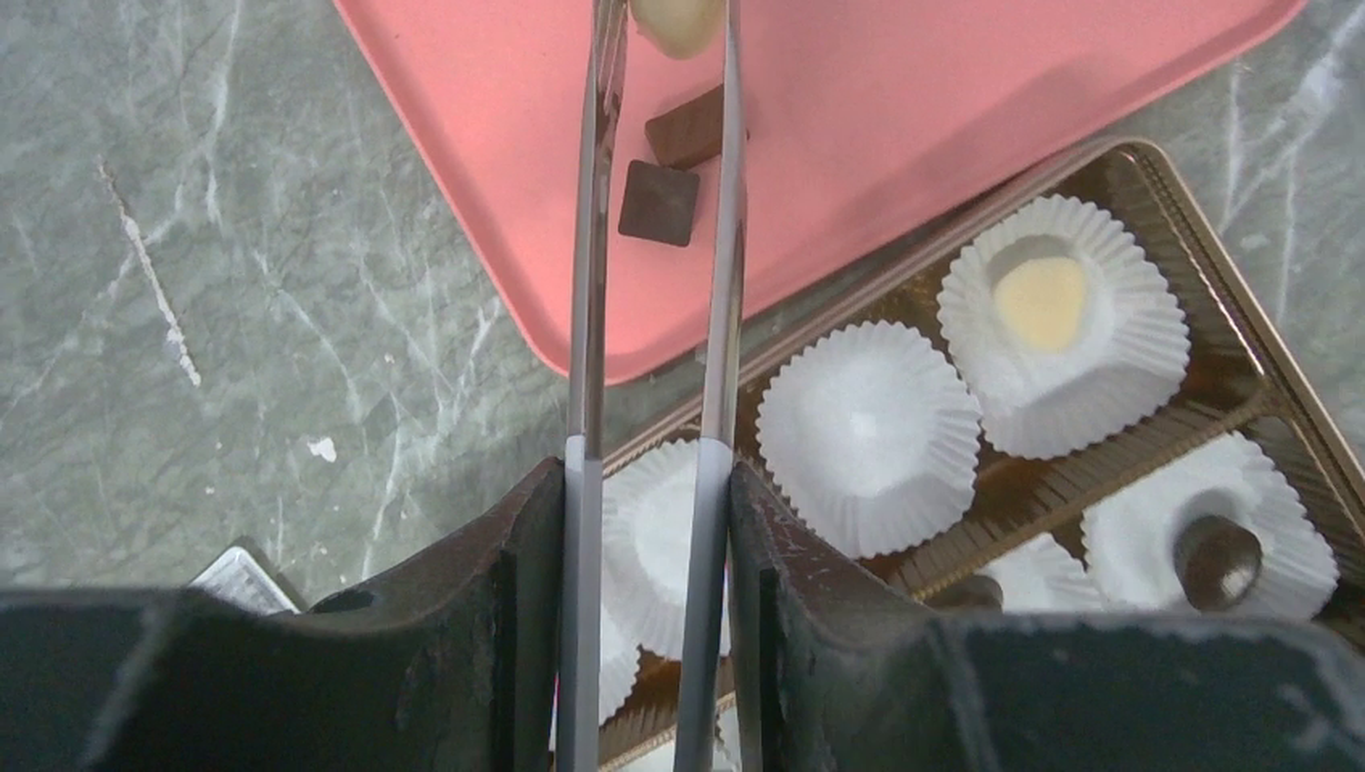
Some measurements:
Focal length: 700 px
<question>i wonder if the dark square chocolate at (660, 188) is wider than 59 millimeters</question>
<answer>no</answer>
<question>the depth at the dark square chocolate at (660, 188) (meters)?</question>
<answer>0.253 meters</answer>
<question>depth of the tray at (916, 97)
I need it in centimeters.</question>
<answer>25.3 centimeters</answer>
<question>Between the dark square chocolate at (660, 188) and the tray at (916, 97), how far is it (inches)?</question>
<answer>3.9 inches</answer>
